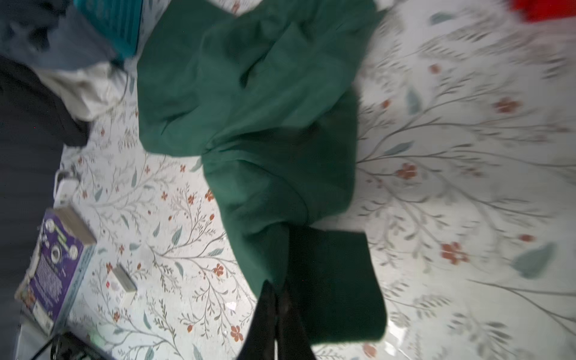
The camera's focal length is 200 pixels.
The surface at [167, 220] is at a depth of 0.317 meters.
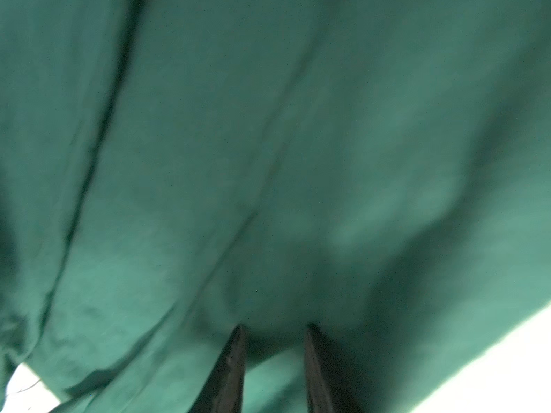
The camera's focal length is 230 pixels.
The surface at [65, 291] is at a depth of 0.129 meters.
